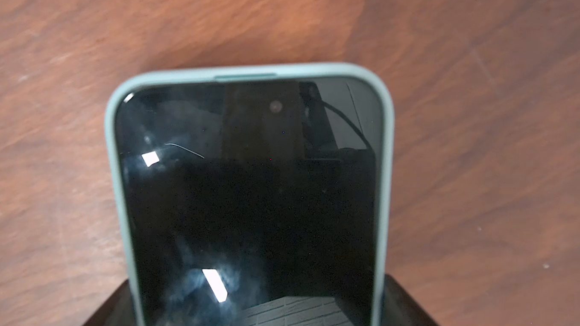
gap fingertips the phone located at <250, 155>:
0.046 m
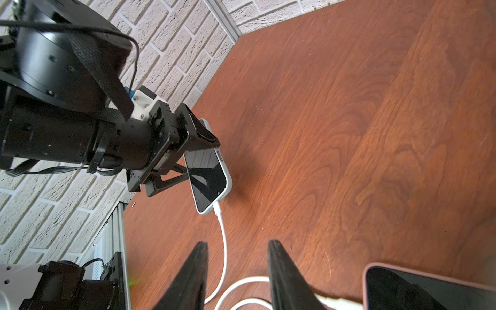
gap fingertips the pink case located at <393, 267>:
0.143 m
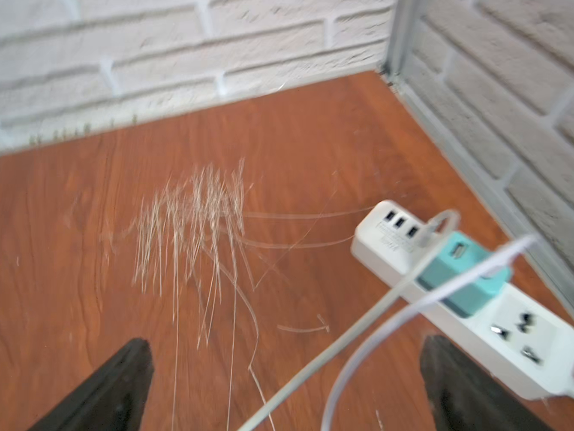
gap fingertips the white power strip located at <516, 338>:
0.187 m
